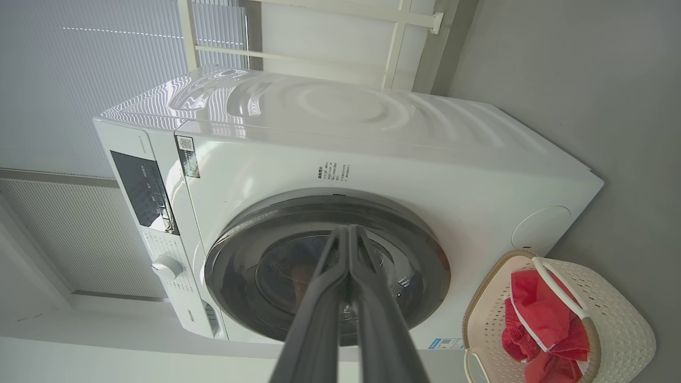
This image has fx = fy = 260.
Q1. Please report the distance between the lens and the spot at pixel x=255, y=201. Measure in mm.
A1. 428 mm

Q2. Please report the distance between the lens and the spot at pixel x=552, y=357. Measure in mm.
A2. 401 mm

Q3. How far back from the lens is the spot at pixel x=156, y=152, in mm?
A3. 379 mm

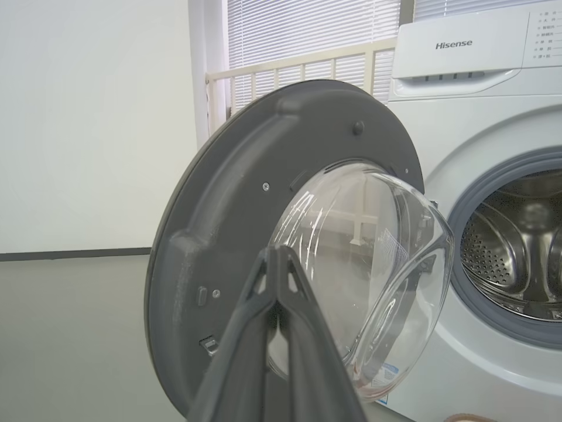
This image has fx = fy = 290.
Q4. Please report the distance between the lens and the spot at pixel x=510, y=351. Measure in mm.
A4. 491 mm

Q5. Please report the distance between the lens and the spot at pixel x=481, y=371. Measure in mm.
A5. 526 mm

Q6. How far back from the lens is the spot at pixel x=445, y=333, in mm?
A6. 566 mm

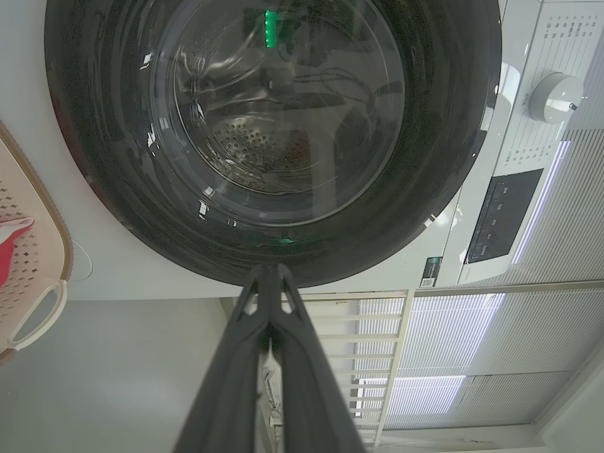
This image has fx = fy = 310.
Q7. Please report the distance between the lens and the spot at pixel x=493, y=123. Measure in mm.
A7. 391 mm

Q8. Please report the distance between the lens and the spot at pixel x=328, y=52. Measure in mm.
A8. 362 mm

Q9. How far back from the lens is the spot at pixel x=41, y=284, in mm?
A9. 428 mm

